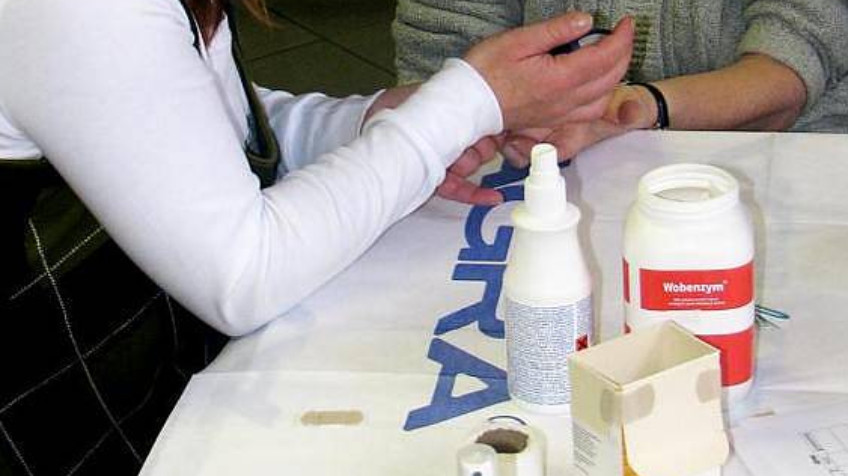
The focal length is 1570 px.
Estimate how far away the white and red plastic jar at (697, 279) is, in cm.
99.4
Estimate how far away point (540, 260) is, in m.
1.023
